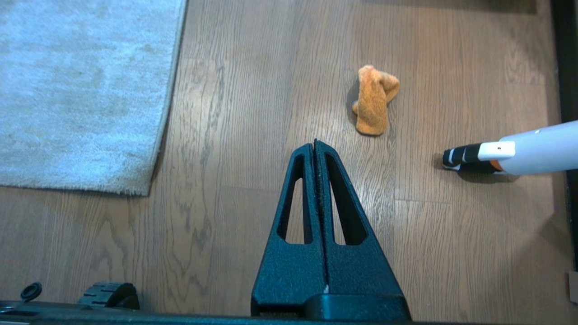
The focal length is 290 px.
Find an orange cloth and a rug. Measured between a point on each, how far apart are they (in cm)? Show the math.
Orange cloth: pixel (378, 82), depth ≈ 59.0 cm
Rug: pixel (89, 50), depth ≈ 67.6 cm
Gap across the image ≈ 65.8 cm
Depth gap = 67.6 − 59.0 = 8.6 cm
Distance = √(gap across the image² + depth gap²) = √(65.8² + 8.6²) = 66.4 cm
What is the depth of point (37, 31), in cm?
68.3
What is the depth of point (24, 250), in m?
0.599
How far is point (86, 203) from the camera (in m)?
0.618
